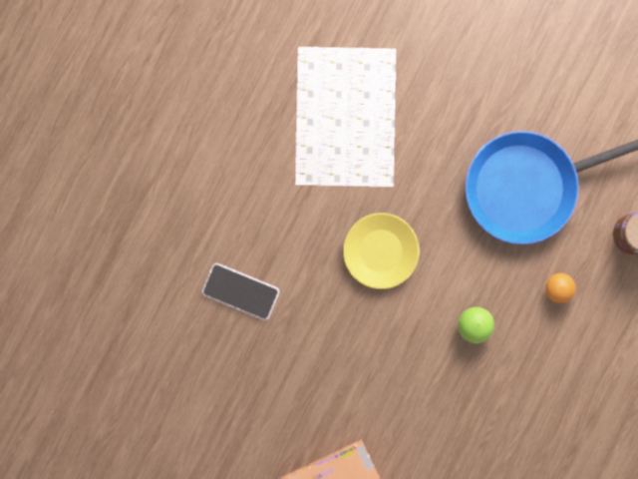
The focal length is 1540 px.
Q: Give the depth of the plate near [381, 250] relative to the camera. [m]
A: The plate near [381, 250] sits about 3.31 metres away.
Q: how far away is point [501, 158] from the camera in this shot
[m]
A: Roughly 3.32 metres.
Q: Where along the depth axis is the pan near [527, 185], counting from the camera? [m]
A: Approximately 3.31 metres.
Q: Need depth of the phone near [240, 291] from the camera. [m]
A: It's about 3.30 metres away.
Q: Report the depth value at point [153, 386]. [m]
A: It's roughly 3.30 metres from the lens.
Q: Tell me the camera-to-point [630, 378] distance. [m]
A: The depth is 3.30 metres.
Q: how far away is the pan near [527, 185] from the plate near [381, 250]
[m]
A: Around 0.35 metres.
